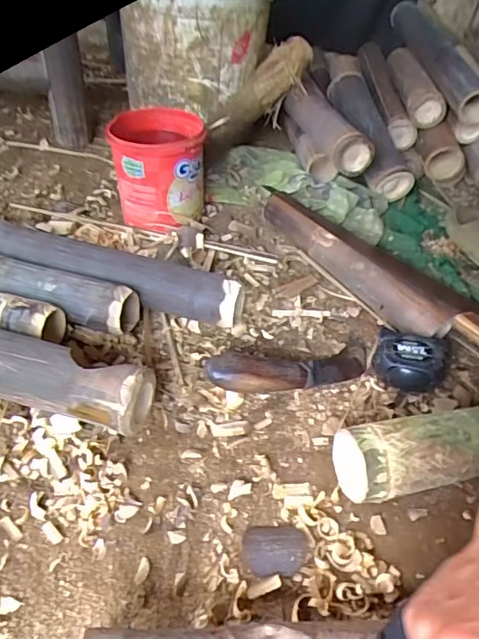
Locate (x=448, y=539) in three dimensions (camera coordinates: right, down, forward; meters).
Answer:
(0.202, 0.212, 0.468)

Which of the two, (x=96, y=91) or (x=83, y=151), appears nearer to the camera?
(x=83, y=151)

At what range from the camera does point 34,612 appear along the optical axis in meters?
0.390

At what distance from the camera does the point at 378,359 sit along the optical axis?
1.910 feet

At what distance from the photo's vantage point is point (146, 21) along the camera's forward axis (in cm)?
78.3

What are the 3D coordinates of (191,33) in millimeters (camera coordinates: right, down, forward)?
(-76, -454, 769)

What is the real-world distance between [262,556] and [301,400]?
0.608 feet

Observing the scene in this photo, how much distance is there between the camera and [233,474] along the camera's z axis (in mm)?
494

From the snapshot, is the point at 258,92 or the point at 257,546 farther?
the point at 258,92

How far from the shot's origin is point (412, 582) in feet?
1.434

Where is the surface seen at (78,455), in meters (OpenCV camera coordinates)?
(-0.163, 0.138, 0.491)

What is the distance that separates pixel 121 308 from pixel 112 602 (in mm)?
291

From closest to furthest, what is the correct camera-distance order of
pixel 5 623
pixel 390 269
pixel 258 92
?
pixel 5 623 < pixel 390 269 < pixel 258 92

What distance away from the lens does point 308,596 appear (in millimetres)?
419

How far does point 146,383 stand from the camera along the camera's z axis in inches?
19.09

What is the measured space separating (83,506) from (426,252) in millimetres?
639

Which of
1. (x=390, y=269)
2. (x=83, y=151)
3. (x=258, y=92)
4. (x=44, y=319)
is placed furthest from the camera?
(x=83, y=151)

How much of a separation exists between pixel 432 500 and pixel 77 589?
346 mm

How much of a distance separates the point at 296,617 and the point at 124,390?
0.244 m

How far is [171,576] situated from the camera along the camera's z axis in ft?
1.379

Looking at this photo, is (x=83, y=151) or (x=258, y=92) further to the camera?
(x=83, y=151)

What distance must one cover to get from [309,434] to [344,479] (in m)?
0.068

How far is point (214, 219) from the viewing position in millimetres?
784
